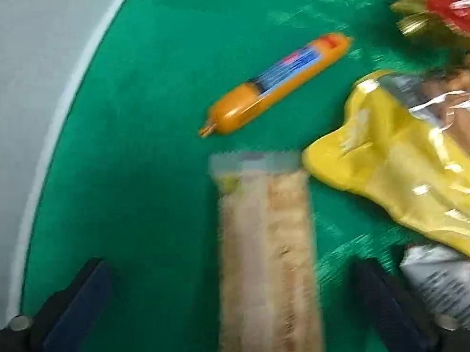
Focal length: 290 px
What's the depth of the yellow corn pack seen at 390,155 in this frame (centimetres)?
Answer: about 11.0 cm
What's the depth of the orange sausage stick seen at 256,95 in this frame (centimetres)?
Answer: about 12.8 cm
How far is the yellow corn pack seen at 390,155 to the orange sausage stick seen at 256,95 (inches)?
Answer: about 2.5 in
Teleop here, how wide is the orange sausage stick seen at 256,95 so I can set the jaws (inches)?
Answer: about 0.6 in
